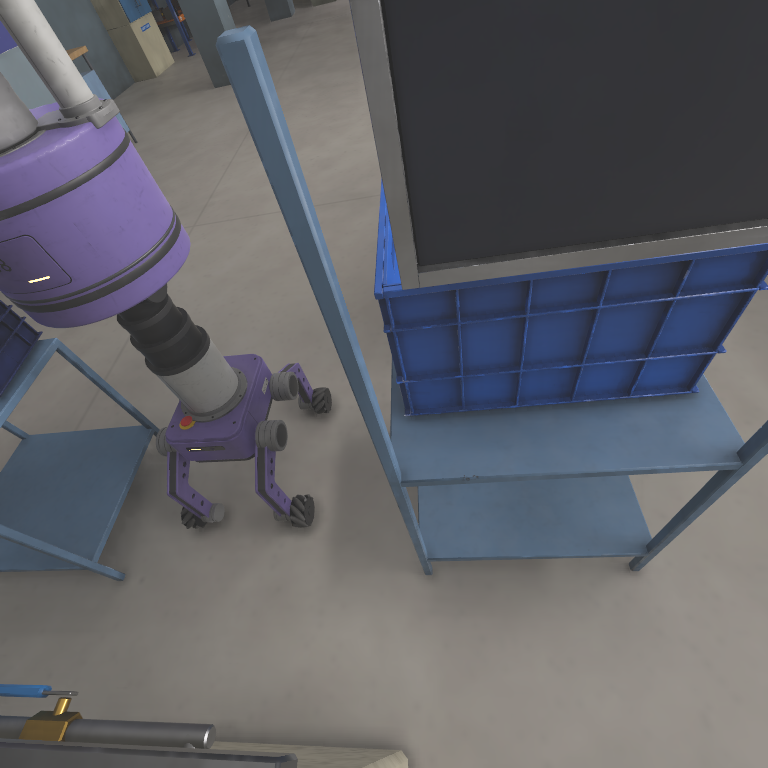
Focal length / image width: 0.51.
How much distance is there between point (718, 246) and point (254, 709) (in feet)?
4.314

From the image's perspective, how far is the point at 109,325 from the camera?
222.5 centimetres

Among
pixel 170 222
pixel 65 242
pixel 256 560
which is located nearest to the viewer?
pixel 65 242

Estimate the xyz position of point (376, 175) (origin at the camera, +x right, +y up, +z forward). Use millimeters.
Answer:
(-50, 1397, 2758)

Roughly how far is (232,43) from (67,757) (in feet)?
1.647

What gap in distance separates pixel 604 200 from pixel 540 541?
2.922 ft

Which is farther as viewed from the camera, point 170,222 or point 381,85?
point 170,222

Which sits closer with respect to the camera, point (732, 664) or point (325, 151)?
point (732, 664)

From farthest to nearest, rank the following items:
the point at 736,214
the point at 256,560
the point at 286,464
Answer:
the point at 286,464
the point at 256,560
the point at 736,214

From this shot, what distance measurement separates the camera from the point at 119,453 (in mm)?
1447

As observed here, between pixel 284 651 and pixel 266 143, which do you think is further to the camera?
pixel 284 651

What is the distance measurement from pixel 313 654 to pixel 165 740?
0.730 metres

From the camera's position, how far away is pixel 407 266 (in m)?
0.391

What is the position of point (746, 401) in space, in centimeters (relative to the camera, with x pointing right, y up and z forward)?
(115.0, -5.6, 130.6)

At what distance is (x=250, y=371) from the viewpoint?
4.013 feet

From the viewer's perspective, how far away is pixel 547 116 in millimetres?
298

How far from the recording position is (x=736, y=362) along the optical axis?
4.588ft

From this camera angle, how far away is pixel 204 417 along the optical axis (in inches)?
44.62

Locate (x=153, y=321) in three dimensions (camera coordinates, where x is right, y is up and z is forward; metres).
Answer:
(-0.510, 0.138, 0.910)

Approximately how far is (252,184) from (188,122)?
2090mm

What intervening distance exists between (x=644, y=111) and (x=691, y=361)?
49.2 centimetres

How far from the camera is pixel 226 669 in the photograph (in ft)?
3.622

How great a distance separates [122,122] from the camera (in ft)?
13.103
